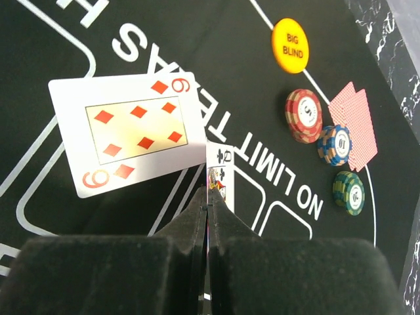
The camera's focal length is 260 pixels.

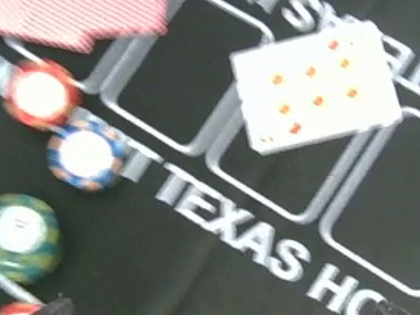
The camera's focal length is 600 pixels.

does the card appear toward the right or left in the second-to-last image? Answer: Left
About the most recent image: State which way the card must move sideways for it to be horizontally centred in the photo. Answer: Left
